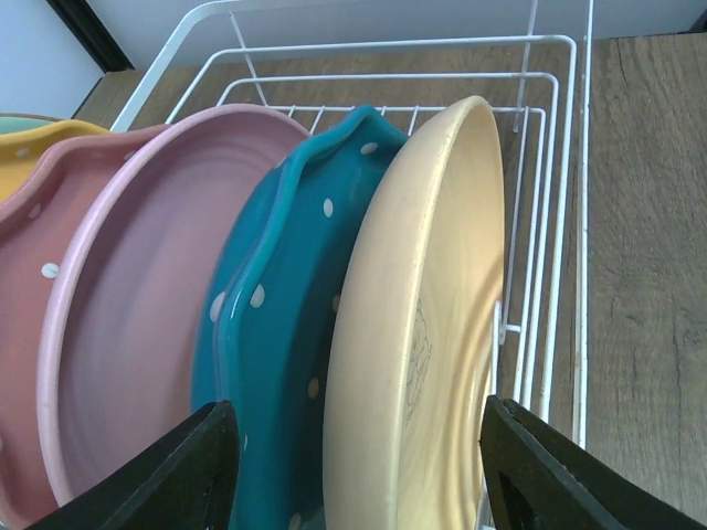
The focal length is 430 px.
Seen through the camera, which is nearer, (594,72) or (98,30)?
(594,72)

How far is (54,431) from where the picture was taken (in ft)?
0.368

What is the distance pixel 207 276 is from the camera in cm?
19.2

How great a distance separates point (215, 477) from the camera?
8.2 cm

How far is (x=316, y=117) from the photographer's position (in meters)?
0.434

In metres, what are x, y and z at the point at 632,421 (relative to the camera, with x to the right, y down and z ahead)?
(0.157, 0.087, 0.244)

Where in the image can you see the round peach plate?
(425, 331)

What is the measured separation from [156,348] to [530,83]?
381 mm

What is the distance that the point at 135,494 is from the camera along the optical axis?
5.7 centimetres

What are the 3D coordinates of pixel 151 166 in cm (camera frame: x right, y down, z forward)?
(-7.0, -3.5, 14.6)

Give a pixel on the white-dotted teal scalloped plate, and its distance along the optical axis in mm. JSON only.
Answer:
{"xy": [276, 320], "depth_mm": 134}

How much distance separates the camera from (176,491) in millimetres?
65

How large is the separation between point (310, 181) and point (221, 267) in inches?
1.80

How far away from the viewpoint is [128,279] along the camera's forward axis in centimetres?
15.5

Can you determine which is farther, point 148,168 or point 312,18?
point 312,18

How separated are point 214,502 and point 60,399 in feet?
0.229

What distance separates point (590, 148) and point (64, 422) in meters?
0.376

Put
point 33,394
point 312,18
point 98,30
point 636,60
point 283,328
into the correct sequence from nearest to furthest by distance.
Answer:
1. point 283,328
2. point 33,394
3. point 636,60
4. point 312,18
5. point 98,30

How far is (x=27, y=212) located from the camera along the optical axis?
16.5 centimetres
